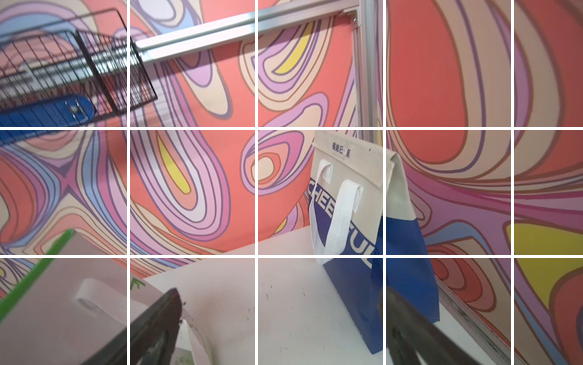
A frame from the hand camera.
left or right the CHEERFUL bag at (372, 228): right
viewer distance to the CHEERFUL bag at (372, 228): 213 millimetres
